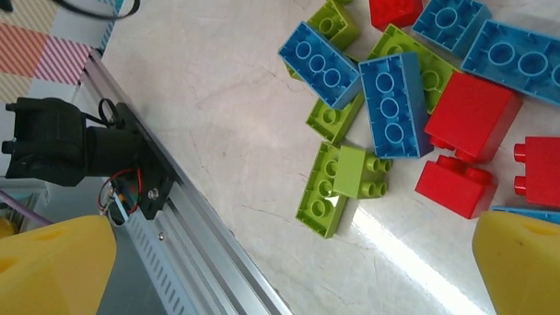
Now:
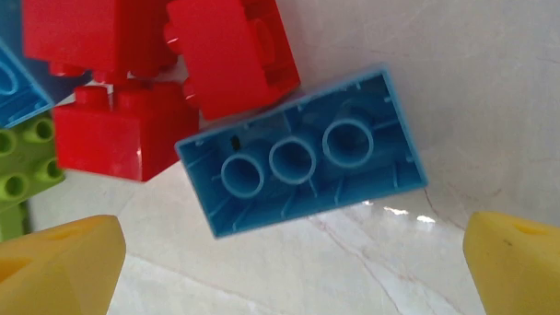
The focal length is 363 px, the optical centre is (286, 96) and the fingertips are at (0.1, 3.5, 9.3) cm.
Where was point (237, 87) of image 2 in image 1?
[555, 193]
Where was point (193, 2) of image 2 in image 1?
[544, 141]
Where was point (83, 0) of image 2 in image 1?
[472, 117]
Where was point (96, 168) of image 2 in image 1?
[440, 201]
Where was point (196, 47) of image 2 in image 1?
[536, 164]
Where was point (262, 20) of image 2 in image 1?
out of view
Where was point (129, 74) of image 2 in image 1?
[475, 159]
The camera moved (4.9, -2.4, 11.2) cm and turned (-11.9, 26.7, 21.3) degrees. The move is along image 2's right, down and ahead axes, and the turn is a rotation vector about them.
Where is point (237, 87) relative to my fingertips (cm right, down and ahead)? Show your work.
In image 1: (555, 193)
Lens distortion: small
Corrected for the turn = (555, 193) rotated by (11.9, -26.7, -21.3) degrees = (351, 50)
Disparity in x = 351 − 237 = 114 px
Pixels from centre = 351 − 286 = 65 px
Depth = (focal length × move right − pixels from centre × move ahead) ÷ disparity = (363 × 4.9 − 65 × 11.2) ÷ 114 = (1778.7 − 728) ÷ 114 = 1050.7 ÷ 114 = 9.2 cm
Right of the camera = (x − centre x) × depth ÷ focal length = (237 − 286) × 9.2 ÷ 363 = -1.2 cm
Down from the camera = (y − centre y) × depth ÷ focal length = (87 − 96) × 9.2 ÷ 363 = -0.2 cm
Offset = (right, down, depth) − fingertips = (-1.2, -0.2, 9.2) − (0.1, 3.5, 9.3) = (-1.3, -3.7, -0.1) cm
Between the fingers? no
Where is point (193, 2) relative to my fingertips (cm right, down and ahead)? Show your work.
In image 1: (544, 141)
Lens distortion: small
Corrected for the turn = (544, 141) rotated by (11.9, -26.7, -21.3) degrees = (333, 11)
Disparity in x = 333 − 193 = 140 px
Pixels from centre = 333 − 286 = 47 px
Depth = (focal length × move right − pixels from centre × move ahead) ÷ disparity = (363 × 4.9 − 47 × 11.2) ÷ 140 = (1778.7 − 526.4) ÷ 140 = 1252.3 ÷ 140 = 8.9 cm
Right of the camera = (x − centre x) × depth ÷ focal length = (193 − 286) × 8.9 ÷ 363 = -2.3 cm
Down from the camera = (y − centre y) × depth ÷ focal length = (2 − 96) × 8.9 ÷ 363 = -2.3 cm
Offset = (right, down, depth) − fingertips = (-2.3, -2.3, 8.9) − (0.1, 3.5, 9.3) = (-2.4, -5.8, -0.4) cm
Between the fingers? no
